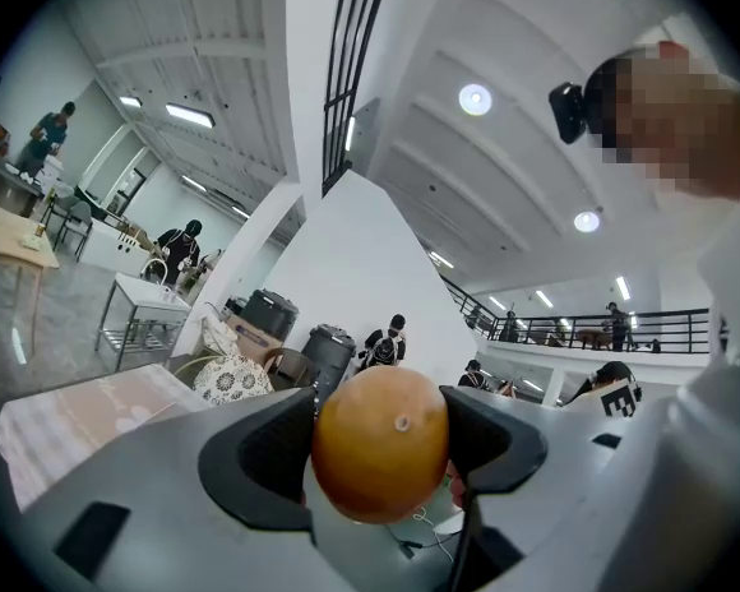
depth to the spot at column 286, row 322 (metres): 2.07
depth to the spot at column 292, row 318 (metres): 2.16
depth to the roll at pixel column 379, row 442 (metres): 0.10
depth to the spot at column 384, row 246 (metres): 3.17
